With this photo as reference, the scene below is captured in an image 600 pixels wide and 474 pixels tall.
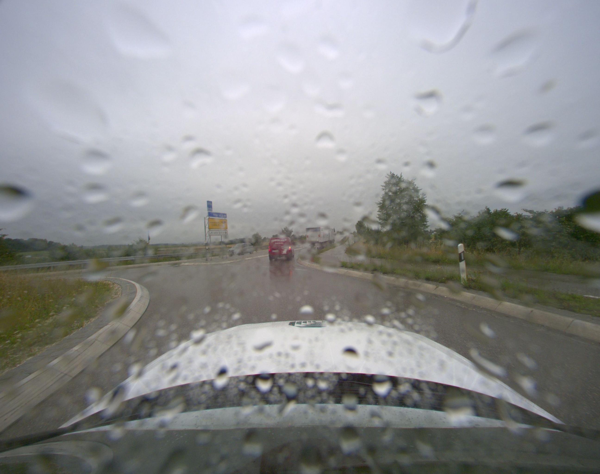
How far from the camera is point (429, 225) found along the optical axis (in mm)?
17591

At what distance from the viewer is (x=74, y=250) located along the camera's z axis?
23381 mm

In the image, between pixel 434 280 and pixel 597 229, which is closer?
pixel 434 280

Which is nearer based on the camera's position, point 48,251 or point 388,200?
point 388,200

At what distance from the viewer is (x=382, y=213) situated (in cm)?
1736

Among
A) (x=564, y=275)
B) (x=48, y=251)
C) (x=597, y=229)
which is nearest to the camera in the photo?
(x=564, y=275)

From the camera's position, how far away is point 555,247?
9.65 m

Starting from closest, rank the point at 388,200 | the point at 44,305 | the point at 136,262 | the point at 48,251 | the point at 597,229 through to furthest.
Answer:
the point at 44,305, the point at 597,229, the point at 388,200, the point at 136,262, the point at 48,251

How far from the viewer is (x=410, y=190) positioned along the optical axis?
16276 millimetres

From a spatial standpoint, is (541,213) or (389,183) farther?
(389,183)

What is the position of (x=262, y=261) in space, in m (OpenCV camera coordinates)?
(-3.19, 2.00, 17.34)

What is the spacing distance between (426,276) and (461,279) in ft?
3.72

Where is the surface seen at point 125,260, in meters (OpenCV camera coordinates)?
(-19.86, 2.75, 24.91)

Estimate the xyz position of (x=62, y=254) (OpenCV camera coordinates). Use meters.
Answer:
(-24.35, 1.89, 22.63)

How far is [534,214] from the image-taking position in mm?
11756

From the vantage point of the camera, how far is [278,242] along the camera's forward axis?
17432 mm

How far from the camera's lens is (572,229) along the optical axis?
35.4 ft

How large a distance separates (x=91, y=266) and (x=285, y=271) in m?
18.5

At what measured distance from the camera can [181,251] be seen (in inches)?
1157

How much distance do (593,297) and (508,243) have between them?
8254 mm

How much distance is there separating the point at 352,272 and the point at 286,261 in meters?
9.01

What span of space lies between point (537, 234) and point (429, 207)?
6762 millimetres

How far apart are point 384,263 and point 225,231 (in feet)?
54.3
